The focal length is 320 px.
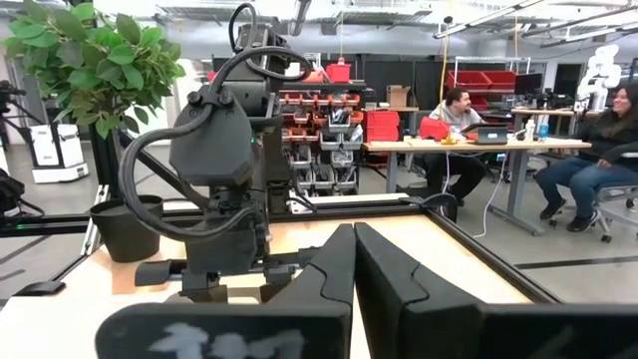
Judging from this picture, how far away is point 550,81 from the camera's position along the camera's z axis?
4.342 m

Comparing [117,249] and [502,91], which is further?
[502,91]

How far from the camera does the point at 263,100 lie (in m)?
0.321

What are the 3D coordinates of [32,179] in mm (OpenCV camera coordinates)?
(-3327, 0, 3651)

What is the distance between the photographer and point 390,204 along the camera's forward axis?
830mm

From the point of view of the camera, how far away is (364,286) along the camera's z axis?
82 mm

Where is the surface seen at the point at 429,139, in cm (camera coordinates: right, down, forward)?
(81.7, -30.8, 241.1)

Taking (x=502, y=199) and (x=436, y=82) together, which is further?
(x=436, y=82)

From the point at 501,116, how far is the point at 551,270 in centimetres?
197.7

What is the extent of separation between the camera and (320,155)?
89.58 inches

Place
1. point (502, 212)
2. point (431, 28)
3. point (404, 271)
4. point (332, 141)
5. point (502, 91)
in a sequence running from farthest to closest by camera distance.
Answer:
point (431, 28) → point (502, 91) → point (502, 212) → point (332, 141) → point (404, 271)

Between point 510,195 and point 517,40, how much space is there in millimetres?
2724

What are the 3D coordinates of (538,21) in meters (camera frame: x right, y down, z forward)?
(2.861, -2.079, 4.154)

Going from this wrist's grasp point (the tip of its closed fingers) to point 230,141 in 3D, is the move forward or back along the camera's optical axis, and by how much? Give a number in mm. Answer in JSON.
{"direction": "forward", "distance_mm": 139}

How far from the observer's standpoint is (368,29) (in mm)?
4269

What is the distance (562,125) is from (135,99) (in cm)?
377.9

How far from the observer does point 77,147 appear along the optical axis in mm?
3684

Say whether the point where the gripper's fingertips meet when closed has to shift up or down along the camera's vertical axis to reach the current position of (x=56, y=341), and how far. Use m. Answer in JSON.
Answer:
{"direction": "down", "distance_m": 0.175}

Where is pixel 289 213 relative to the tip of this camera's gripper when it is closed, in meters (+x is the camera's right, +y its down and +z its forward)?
(-0.086, 0.064, 0.668)

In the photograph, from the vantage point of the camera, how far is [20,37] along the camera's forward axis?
0.393m

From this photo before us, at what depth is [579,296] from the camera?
68.89 inches

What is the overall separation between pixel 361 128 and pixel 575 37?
3.987m

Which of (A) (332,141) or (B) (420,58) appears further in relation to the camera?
(B) (420,58)

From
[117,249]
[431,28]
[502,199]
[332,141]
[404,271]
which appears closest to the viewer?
[404,271]

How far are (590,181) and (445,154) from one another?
3.431 ft

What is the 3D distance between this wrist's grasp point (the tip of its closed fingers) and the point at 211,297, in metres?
0.238

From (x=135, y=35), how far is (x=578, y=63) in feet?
18.108
